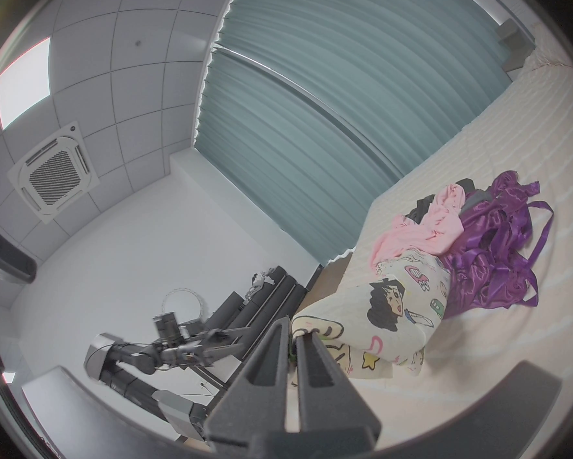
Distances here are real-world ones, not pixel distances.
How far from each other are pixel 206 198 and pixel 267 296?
5.200 feet

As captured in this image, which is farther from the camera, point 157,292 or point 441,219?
point 157,292

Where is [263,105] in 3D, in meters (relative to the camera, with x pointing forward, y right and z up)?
(1.522, -0.245, 1.303)

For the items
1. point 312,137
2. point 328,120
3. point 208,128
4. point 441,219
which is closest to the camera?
point 441,219

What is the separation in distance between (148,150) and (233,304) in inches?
92.73

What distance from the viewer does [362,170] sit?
1.425 metres

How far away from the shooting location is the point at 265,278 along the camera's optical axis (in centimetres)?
203.1

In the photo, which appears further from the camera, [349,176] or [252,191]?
[252,191]

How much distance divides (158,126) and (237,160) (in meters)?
1.203

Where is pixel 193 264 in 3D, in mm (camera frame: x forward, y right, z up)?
(2024, -1231, -455)

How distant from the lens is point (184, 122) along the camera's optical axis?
6.511 feet

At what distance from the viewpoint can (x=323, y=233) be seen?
212.2 centimetres

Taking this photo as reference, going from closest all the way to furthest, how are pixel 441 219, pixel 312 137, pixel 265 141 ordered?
1. pixel 441 219
2. pixel 312 137
3. pixel 265 141

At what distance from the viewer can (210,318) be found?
5.028ft

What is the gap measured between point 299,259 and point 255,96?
6.817 feet

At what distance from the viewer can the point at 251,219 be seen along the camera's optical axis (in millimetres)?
2304

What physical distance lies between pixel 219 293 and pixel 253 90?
241.9 cm

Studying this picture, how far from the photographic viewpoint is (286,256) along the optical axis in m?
2.275

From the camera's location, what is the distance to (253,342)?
1.572 m

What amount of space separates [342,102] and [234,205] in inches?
70.83

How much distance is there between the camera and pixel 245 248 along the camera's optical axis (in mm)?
2400

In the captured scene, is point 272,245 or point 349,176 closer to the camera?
point 349,176

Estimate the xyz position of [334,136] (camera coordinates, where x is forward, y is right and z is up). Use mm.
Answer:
(1381, 433, 844)
